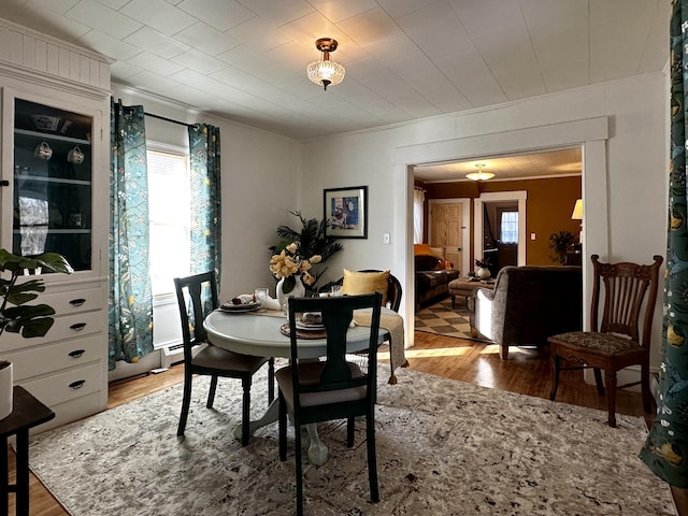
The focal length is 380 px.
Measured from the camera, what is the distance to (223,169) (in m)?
4.16

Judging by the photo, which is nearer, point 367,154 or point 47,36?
point 47,36

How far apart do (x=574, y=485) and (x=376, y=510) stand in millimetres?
1025

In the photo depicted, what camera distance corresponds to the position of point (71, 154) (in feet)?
8.59

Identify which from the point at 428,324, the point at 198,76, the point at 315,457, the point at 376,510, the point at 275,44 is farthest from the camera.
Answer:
the point at 428,324

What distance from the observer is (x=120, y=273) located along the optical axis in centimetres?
316

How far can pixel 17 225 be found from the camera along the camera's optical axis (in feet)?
7.80

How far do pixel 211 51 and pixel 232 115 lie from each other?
1.46 meters

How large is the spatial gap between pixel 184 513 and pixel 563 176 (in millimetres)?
8079

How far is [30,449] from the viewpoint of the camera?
2.22 metres

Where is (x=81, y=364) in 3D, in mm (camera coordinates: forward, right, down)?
(2607, -1801, 733)

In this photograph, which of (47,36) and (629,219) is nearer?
(47,36)

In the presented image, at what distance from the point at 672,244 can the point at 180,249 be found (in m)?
3.77

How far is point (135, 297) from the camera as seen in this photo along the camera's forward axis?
3.28m

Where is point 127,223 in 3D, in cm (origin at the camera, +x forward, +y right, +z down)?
(321, -183, -30)

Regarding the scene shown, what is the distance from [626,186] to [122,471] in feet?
13.2

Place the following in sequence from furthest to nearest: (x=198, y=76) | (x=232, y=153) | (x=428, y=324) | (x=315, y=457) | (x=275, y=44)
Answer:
(x=428, y=324) → (x=232, y=153) → (x=198, y=76) → (x=275, y=44) → (x=315, y=457)

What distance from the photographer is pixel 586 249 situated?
3223 millimetres

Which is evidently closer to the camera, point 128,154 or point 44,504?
point 44,504

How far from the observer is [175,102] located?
3639mm

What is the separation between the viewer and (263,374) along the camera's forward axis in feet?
11.3

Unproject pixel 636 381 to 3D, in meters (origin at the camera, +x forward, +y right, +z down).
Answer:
(3.11, 2.39, 1.00)

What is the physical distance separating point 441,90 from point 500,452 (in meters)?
2.79
